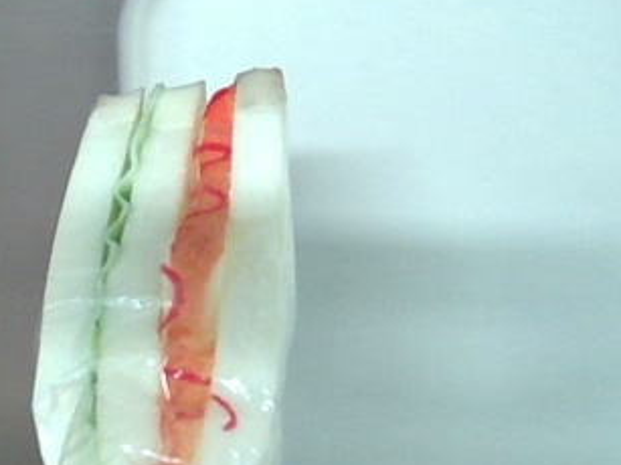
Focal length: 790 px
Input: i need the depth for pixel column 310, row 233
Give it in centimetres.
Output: 32.3
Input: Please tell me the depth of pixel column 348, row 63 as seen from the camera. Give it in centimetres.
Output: 31.2
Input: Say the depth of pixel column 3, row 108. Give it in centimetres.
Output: 30.8
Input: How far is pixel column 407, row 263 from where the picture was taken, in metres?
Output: 0.328
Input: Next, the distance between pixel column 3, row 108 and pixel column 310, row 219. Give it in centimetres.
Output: 13.2
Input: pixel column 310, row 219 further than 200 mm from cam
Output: yes
